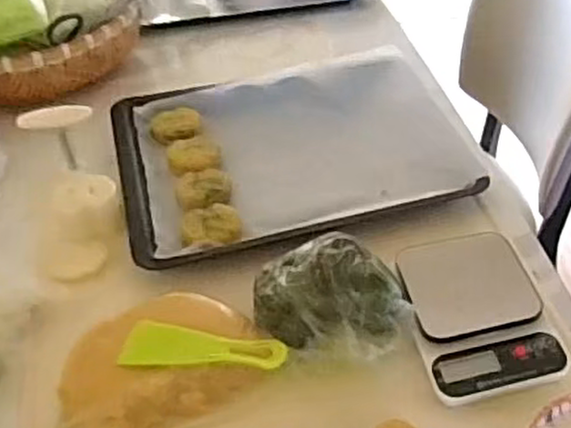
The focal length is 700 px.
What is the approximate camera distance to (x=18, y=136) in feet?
3.105

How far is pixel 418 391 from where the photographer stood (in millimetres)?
604

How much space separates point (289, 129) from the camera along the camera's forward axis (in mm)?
913

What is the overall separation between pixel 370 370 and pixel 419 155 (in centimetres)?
31.2

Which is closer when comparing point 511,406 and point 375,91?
point 511,406

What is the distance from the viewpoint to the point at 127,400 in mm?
624

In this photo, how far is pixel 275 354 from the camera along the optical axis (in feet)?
2.036

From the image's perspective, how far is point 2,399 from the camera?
67.6 cm

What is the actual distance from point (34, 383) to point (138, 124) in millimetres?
354

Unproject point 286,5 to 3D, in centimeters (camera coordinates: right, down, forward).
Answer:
(0.6, -35.0, 119.7)

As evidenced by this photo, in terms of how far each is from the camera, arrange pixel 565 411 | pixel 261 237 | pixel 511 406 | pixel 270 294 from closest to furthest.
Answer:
pixel 565 411, pixel 511 406, pixel 270 294, pixel 261 237

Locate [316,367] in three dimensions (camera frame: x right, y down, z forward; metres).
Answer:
(0.030, 0.137, 0.637)

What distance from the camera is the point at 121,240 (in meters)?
0.784

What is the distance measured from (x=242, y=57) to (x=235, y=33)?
2.49 inches

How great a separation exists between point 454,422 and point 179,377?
0.240m

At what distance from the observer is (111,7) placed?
100.4 cm

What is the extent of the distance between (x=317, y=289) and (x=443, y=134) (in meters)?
0.322

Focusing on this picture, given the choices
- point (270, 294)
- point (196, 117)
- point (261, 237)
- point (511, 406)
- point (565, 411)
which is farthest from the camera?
point (196, 117)

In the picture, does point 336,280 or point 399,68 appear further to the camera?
point 399,68

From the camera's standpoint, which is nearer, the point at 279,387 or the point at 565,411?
the point at 565,411

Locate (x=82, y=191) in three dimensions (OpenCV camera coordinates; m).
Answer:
(-0.202, -0.024, 0.789)

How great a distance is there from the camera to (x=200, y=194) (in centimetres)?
81.5

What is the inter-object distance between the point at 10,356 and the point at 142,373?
13.2 centimetres
